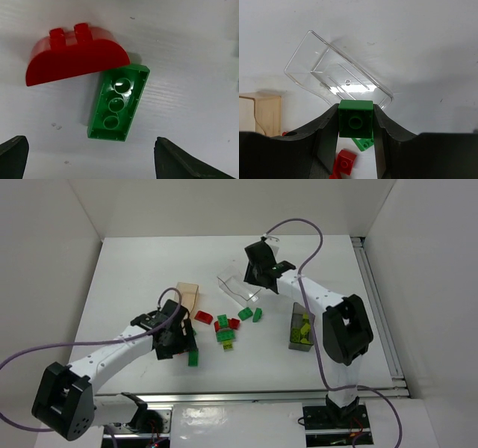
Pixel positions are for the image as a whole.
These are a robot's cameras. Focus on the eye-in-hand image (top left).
(1) How far ahead along the tool axis is the red arched brick at pixel [76, 57] from the TCP?
Solution: 3.4 centimetres
(2) Quick one: fingertip distance to the upturned green brick at pixel [118, 101]?
Solution: 5.2 centimetres
